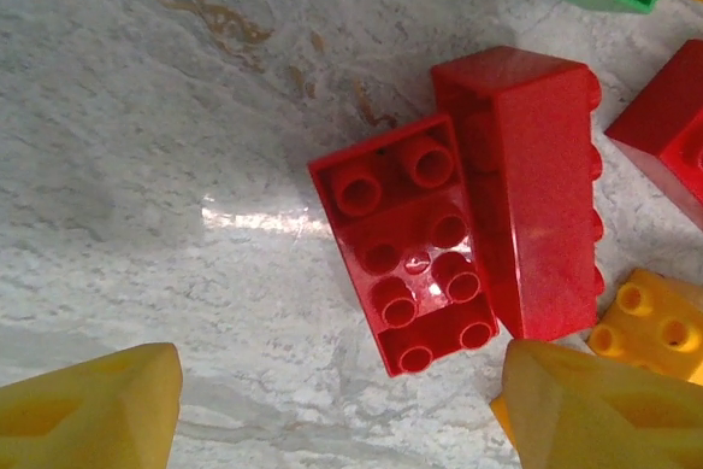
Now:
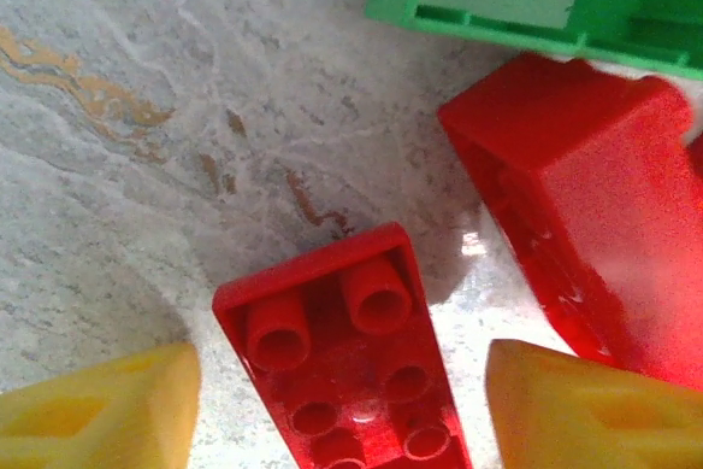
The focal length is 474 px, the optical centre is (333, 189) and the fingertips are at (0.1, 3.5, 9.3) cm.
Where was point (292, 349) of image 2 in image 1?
[365, 199]
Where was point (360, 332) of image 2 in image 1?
[416, 185]
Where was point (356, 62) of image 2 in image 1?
out of view
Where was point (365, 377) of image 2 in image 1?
[417, 230]
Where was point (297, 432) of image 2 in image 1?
[366, 273]
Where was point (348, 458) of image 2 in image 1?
[405, 297]
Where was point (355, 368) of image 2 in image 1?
[410, 221]
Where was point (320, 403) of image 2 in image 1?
[386, 245]
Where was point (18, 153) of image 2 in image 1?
[160, 63]
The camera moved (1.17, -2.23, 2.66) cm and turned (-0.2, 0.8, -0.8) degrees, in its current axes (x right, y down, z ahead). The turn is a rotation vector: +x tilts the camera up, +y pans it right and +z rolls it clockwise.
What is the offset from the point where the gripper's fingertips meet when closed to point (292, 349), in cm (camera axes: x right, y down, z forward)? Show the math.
In image 1: (365, 199)
Lens distortion: small
With the camera's turn undone = (365, 199) rotated by (0.2, -0.8, 0.8) degrees = (358, 198)
Parallax in y = 198 - 349 = -151 px
Pixels from centre = 198 - 189 = 9 px
Depth = (focal length × move down - pixels from centre × move ahead) / parallax = (474 × (-2.23) - 9 × 2.66) / (-151) = (-1057.02 - 23.94) / (-151) = -1080.96 / (-151) = 7.2 cm
Right of the camera = (x - centre x) × depth / focal length = (292 - 333) × 7.2 / 474 = -0.6 cm
Down from the camera = (y - centre y) × depth / focal length = (349 - 189) × 7.2 / 474 = 2.4 cm
Offset = (right, down, depth) - fingertips = (-0.6, 2.4, 7.2) - (0.1, 3.5, 9.3) = (-0.7, -1.1, -2.1) cm
Between the fingers? no
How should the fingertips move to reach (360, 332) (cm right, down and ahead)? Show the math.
In image 1: (416, 185)
Lens distortion: small
With the camera's turn undone = (416, 185) rotated by (0.2, -0.8, 0.8) degrees = (409, 184)
Parallax in y = 184 - 332 = -148 px
Pixels from centre = 184 - 189 = -5 px
Depth = (focal length × move down - pixels from centre × move ahead) / parallax = (474 × (-2.23) - (-5) × 2.66) / (-148) = (-1057.02 - (-13.3)) / (-148) = -1043.72 / (-148) = 7.1 cm
Right of the camera = (x - centre x) × depth / focal length = (360 - 333) × 7.1 / 474 = 0.4 cm
Down from the camera = (y - centre y) × depth / focal length = (332 - 189) × 7.1 / 474 = 2.1 cm
Offset = (right, down, depth) - fingertips = (0.4, 2.1, 7.1) - (0.1, 3.5, 9.3) = (0.3, -1.4, -2.2) cm
Between the fingers? no
